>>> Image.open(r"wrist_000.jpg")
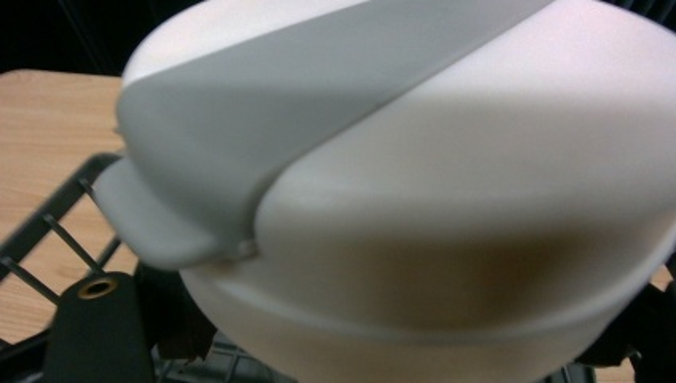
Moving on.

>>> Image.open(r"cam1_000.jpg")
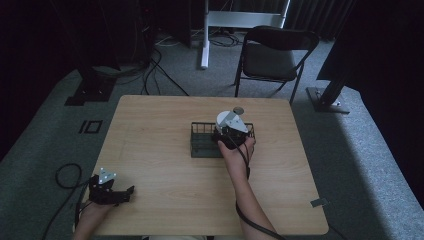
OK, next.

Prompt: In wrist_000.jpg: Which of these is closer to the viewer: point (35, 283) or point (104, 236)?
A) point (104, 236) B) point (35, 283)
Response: B

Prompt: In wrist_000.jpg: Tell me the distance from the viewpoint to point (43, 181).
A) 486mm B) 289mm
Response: B

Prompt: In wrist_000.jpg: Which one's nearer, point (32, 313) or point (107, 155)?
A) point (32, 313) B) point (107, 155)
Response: B

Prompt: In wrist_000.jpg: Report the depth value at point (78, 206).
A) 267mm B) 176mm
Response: A

